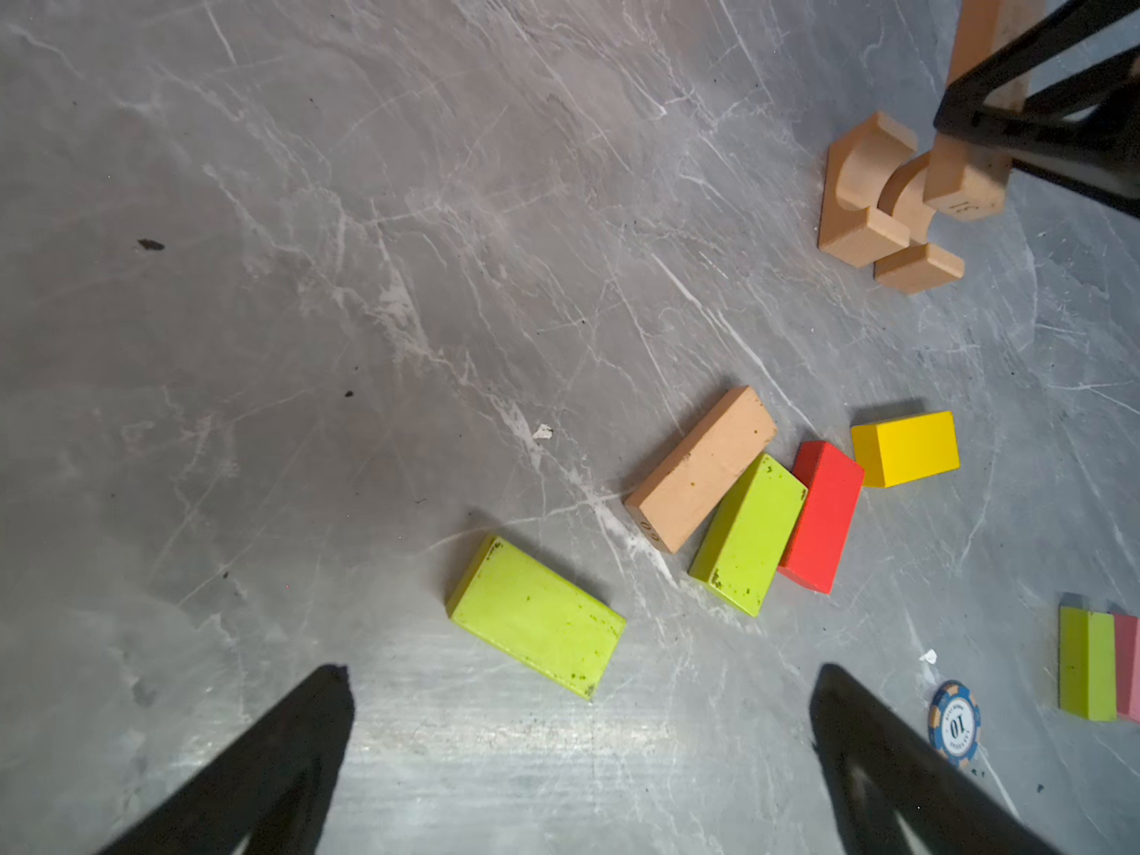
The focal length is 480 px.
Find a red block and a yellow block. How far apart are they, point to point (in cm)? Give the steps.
Red block: pixel (833, 476), depth ≈ 22.7 cm
Yellow block: pixel (905, 449), depth ≈ 24.6 cm
Difference in the image plane ≈ 4.8 cm
Depth difference = 24.6 − 22.7 = 1.9 cm
Distance = √(difference in the image plane² + depth difference²) = √(4.8² + 1.9²) = 5.2 cm
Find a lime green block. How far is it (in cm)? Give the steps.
Position in the image: (515, 603)
Opposite edges: (465, 573), (609, 659)
Apparent size = √((609 − 465)² + (659 − 573)²) = 168 px
Physical size ≈ 6.2 cm
Depth = focal length × physical size / apparent size = 480 × 6.2 / 168 = 17.7 cm
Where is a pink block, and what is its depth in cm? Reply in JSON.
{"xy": [1137, 636], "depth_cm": 31.6}
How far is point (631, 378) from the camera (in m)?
0.21
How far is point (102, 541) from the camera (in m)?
0.14
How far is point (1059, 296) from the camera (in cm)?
34.0
